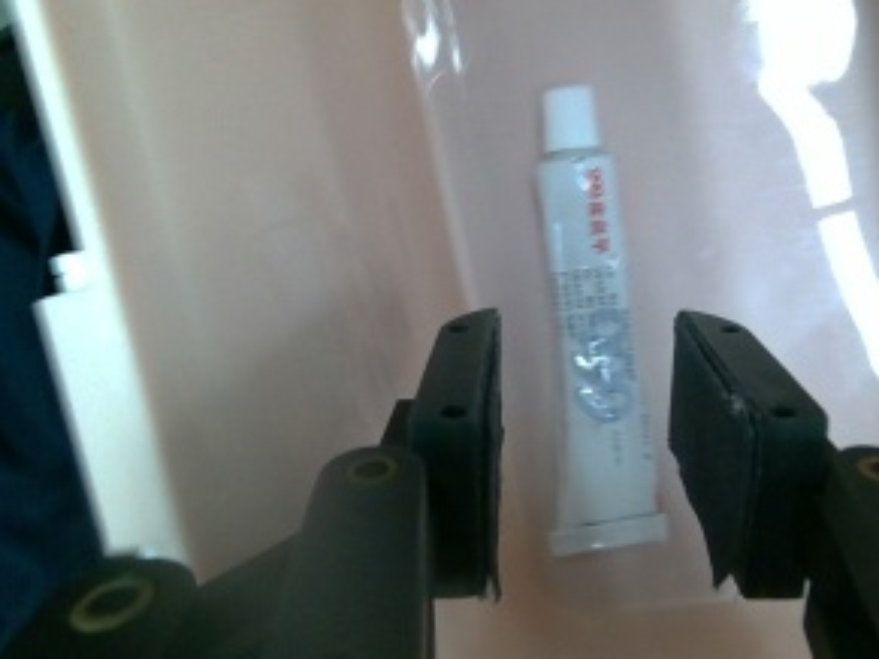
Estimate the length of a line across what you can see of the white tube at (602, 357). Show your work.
True span ≈ 13.1 cm
Opposite edges: (593, 100), (609, 547)
Span in pixels = sqrt((609 - 593)^2 + (547 - 100)^2) = 447 px
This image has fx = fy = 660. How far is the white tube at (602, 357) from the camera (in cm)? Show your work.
Distance from the camera = focal length * true span / span in pixels = 660 * 13.1 / 447 = 19.3 cm
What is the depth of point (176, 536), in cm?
7.9
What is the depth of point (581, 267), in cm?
19.3
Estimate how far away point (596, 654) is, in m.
0.212
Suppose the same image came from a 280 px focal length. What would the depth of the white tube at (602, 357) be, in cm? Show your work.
Distance from the camera = focal length * true span / span in pixels = 280 * 13.1 / 447 = 8.2 cm
